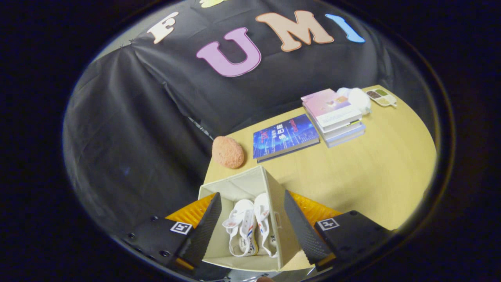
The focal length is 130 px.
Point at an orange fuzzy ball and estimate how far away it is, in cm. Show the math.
Position in the image: (227, 152)
Endpoints: (212, 149), (246, 156)
Size in pixels = √((246 - 212)² + (156 - 149)²) = 35 px
True size ≈ 15.4 cm
Depth = focal length × true size / size in pixels = 130 × 15.4 / 35 = 57.2 cm
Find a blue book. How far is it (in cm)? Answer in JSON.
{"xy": [285, 137], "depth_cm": 49.4}
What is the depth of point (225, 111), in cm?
77.5
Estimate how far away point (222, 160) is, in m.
0.52
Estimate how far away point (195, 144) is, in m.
0.77
